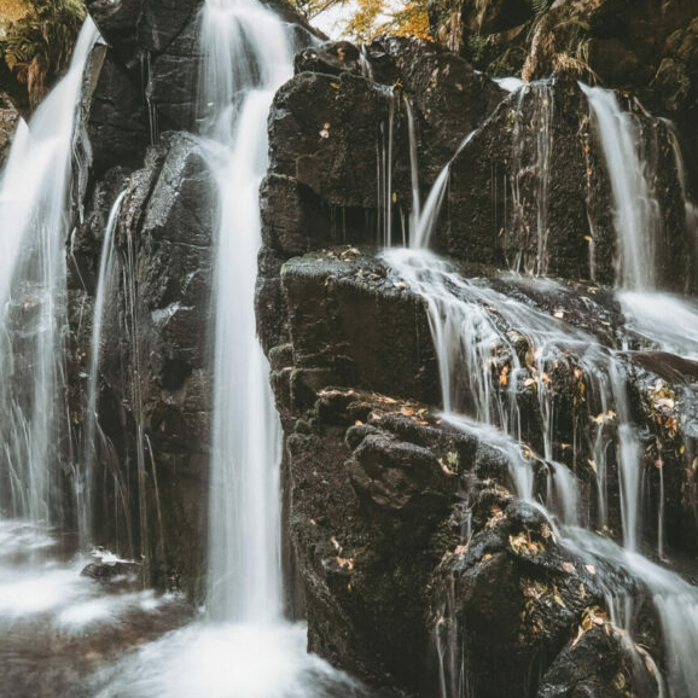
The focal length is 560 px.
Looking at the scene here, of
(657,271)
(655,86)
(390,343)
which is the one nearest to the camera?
(390,343)

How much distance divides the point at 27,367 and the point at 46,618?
4.23 meters

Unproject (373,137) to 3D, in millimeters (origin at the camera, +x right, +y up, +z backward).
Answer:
(257, 2254, -6148)

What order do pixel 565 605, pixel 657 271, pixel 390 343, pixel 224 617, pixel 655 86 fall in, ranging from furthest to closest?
pixel 655 86 → pixel 657 271 → pixel 224 617 → pixel 390 343 → pixel 565 605

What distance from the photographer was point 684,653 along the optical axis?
3.39m

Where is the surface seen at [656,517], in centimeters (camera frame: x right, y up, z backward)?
(215, -119, -391)

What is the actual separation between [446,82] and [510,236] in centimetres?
192

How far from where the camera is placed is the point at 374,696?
13.1ft

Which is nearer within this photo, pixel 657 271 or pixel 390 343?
pixel 390 343

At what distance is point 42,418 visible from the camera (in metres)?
8.18

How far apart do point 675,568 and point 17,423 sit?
8811 mm

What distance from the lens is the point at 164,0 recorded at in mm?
8236

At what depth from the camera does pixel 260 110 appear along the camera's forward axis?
806cm

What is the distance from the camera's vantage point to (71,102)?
983cm

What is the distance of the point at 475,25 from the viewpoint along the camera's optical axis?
1008 centimetres

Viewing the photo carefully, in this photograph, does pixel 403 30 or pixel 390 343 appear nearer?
pixel 390 343

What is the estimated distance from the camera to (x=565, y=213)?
20.7ft

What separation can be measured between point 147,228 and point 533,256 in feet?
14.1

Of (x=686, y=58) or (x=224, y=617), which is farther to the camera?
(x=686, y=58)

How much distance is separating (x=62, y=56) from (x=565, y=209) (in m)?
9.36

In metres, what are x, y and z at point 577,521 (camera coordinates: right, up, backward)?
(1.61, -1.22, -3.92)

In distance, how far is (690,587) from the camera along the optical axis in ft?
11.8

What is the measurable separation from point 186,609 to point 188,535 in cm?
76
